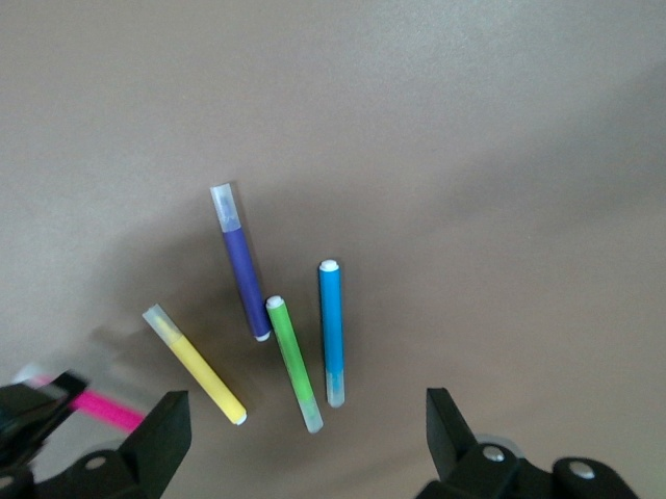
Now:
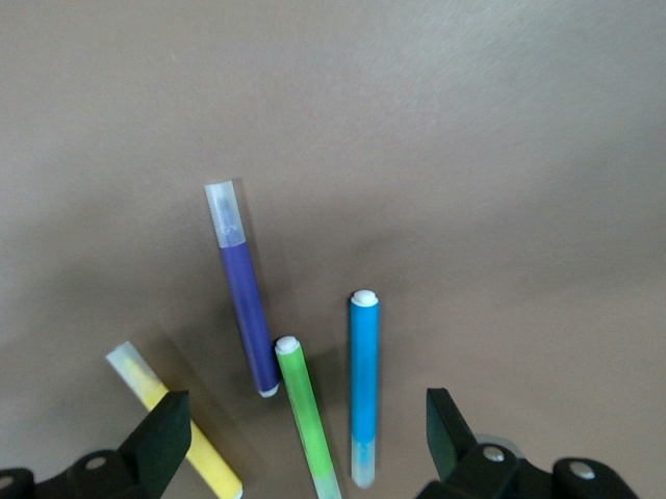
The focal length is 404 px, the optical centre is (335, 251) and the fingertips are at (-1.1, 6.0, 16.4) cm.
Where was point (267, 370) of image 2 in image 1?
[261, 321]
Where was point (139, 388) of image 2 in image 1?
[166, 338]
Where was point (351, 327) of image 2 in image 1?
[320, 287]
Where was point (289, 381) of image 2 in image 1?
[277, 328]
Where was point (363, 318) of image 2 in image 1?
[328, 280]
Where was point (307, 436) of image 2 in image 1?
[292, 370]
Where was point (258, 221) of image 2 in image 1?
[249, 212]
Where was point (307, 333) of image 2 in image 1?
[289, 292]
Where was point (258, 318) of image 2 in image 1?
[252, 283]
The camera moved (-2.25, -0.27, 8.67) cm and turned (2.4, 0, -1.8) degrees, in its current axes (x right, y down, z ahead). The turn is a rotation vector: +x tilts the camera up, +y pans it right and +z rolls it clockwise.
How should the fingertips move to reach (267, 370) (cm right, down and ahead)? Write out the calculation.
Match in image 1: (261, 321)
Lens distortion: small
Corrected for the turn = (261, 321) rotated by (-2.4, 0, 1.8) degrees = (258, 336)
Disparity in y = 336 - 370 = -34 px
Pixels from centre = 336 - 251 = 85 px
Depth = (focal length × move down - pixels from centre × move ahead) / disparity = (404 × (-0.27) - 85 × 8.67) / (-34) = (-109.08 - 736.95) / (-34) = -846.03 / (-34) = 24.9 cm
Right of the camera = (x - centre x) × depth / focal length = (267 - 335) × 24.9 / 404 = -4.2 cm
Down from the camera = (y - centre y) × depth / focal length = (370 - 251) × 24.9 / 404 = 7.3 cm
Offset = (right, down, depth) - fingertips = (-4.2, 7.3, 24.9) - (-1.1, 6.0, 16.4) = (-3.1, 1.3, 8.5) cm
Between the fingers? no
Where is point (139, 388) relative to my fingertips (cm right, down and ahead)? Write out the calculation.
Match in image 1: (166, 338)
Lens distortion: small
Corrected for the turn = (166, 338) rotated by (-2.4, 0, 1.8) degrees = (161, 350)
Disparity in y = 350 - 388 = -38 px
Pixels from centre = 350 - 251 = 99 px
Depth = (focal length × move down - pixels from centre × move ahead) / disparity = (404 × (-0.27) - 99 × 8.67) / (-38) = (-109.08 - 858.33) / (-38) = -967.41 / (-38) = 25.5 cm
Right of the camera = (x - centre x) × depth / focal length = (139 - 335) × 25.5 / 404 = -12.4 cm
Down from the camera = (y - centre y) × depth / focal length = (388 - 251) × 25.5 / 404 = 8.6 cm
Offset = (right, down, depth) - fingertips = (-12.4, 8.6, 25.5) - (-1.1, 6.0, 16.4) = (-11.3, 2.6, 9.1) cm
Between the fingers? no
